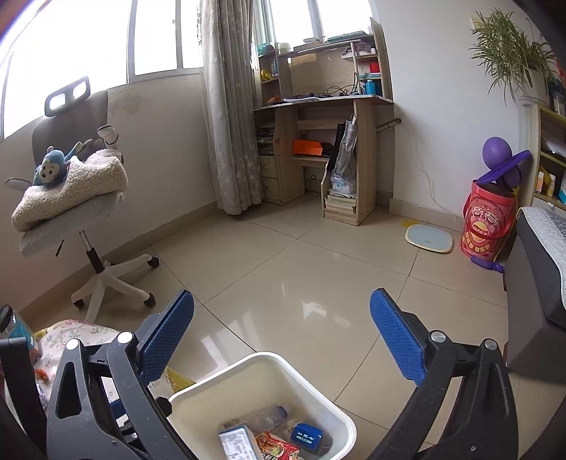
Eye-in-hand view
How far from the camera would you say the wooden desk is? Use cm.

About 138.7 cm

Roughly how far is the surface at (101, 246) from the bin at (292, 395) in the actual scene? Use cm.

About 134.2 cm

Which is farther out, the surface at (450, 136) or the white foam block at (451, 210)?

Not visible

